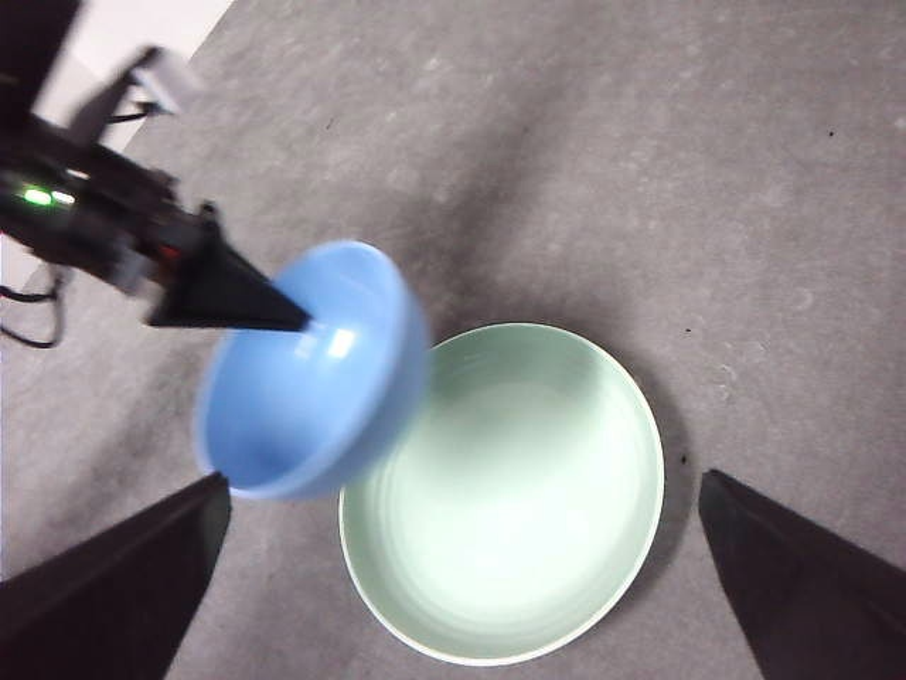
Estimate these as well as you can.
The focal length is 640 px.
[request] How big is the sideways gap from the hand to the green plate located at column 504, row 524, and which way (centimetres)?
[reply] Something like 2.3 centimetres right.
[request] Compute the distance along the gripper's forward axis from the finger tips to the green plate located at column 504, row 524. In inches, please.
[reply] 8.0 inches in the pointing direction.
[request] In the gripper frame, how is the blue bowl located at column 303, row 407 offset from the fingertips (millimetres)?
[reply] It's 96 millimetres left, 103 millimetres down and 234 millimetres forward in the gripper's frame.
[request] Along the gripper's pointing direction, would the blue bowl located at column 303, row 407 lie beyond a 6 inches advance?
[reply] Yes
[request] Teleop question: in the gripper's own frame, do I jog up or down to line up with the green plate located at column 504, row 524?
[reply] Go down.
